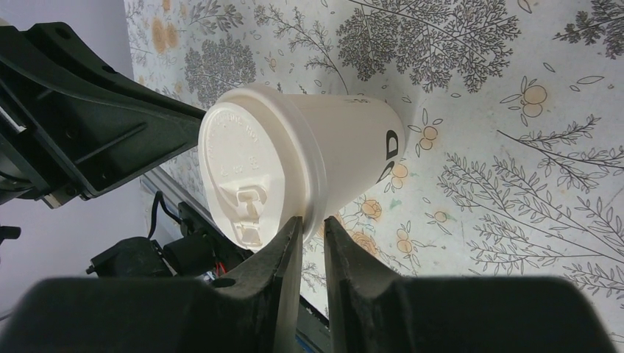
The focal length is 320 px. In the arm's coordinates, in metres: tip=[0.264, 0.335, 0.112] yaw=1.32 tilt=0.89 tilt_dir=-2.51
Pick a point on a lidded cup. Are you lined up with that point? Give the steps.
Lidded cup: pixel (324, 147)
Spot straight below the gripper: (316, 217)
Gap right in the image ≈ -0.007 m (measured parallel to the ground, though from here the point appears right of the landing spot)
Gap up in the image ≈ 0.030 m
Image right, in the arm's axes = (cos(yaw), sin(yaw)) = (cos(1.32), sin(1.32)) = (0.248, 0.969)
Image up, in the arm's axes = (-sin(yaw), cos(yaw)) = (-0.969, 0.248)
Move = gap right × image right + gap up × image up = -0.007 × (0.248, 0.969) + 0.030 × (-0.969, 0.248) = (-0.031, 0.001) m
Target = tip + move = (0.264, 0.335) + (-0.031, 0.001) = (0.233, 0.336) m
Length of the move = √((-0.031)² + 0.001²) = 0.031 m
Lined up (within 0.02 m)? 0.031 ≥ 0.02, so no
